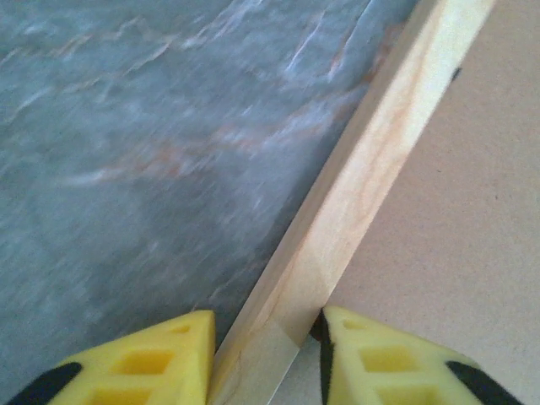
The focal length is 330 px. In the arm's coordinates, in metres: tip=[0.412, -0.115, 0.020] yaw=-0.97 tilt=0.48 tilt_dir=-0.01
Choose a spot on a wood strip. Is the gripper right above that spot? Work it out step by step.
Wood strip: at (261, 345)
Where the gripper would land: (270, 326)
Gap right in the image ≈ -0.003 m
Gap up in the image ≈ -0.003 m
Image right, in the arm's axes = (cos(yaw), sin(yaw)) = (cos(-0.97), sin(-0.97)) = (0.565, -0.825)
Image up, in the arm's axes = (-sin(yaw), cos(yaw)) = (0.825, 0.565)
Move = gap right × image right + gap up × image up = -0.003 × (0.565, -0.825) + (-0.003) × (0.825, 0.565) = (-0.004, 0.001) m
New position = tip + move = (0.412, -0.115) + (-0.004, 0.001) = (0.408, -0.114) m
Distance to move = √((-0.004)² + 0.001²) = 0.004 m
Lined up (within 0.02 m)? 0.004 < 0.02, so yes
